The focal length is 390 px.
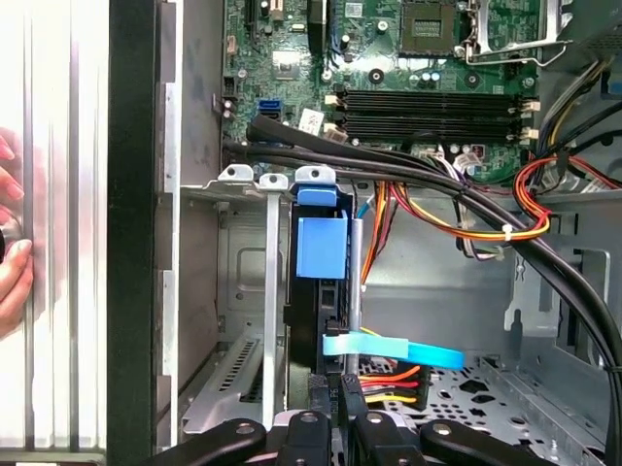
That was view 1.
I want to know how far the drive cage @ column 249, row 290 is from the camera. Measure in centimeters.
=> approximately 32.4 centimetres
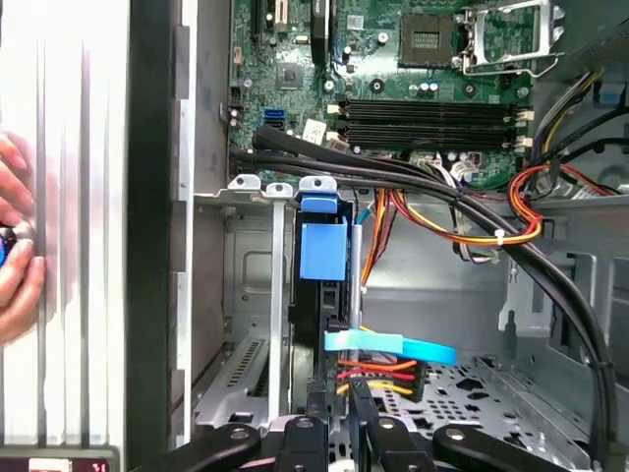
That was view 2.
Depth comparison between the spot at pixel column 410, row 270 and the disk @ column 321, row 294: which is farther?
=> the spot at pixel column 410, row 270
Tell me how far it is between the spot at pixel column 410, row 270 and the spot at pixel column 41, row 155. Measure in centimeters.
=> approximately 34.2 centimetres
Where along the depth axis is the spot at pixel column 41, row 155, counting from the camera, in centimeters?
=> approximately 34.2 centimetres
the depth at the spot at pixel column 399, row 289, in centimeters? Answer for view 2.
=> approximately 34.0 centimetres
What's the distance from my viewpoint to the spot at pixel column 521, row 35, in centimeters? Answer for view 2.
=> approximately 31.0 centimetres
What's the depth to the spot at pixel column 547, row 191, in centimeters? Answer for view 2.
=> approximately 29.9 centimetres
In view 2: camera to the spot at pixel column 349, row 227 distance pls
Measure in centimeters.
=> approximately 19.2 centimetres
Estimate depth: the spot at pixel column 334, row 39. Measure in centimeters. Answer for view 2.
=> approximately 29.6 centimetres
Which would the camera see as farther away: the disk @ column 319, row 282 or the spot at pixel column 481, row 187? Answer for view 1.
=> the spot at pixel column 481, row 187
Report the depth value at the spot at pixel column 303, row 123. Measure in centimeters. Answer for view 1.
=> approximately 23.7 centimetres
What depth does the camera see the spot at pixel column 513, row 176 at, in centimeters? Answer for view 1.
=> approximately 29.1 centimetres
